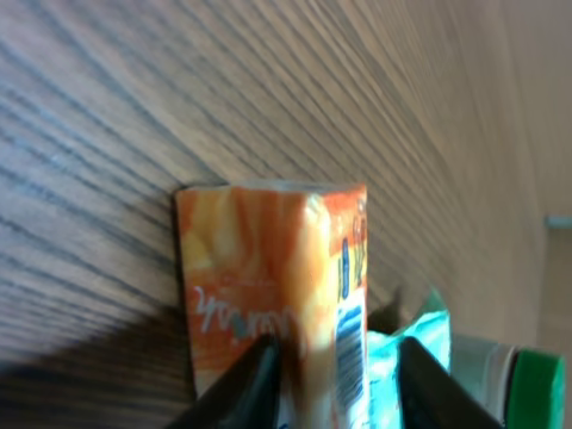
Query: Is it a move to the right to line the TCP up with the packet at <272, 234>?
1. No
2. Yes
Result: 1.
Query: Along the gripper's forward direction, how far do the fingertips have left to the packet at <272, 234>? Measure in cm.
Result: 0.6 cm.
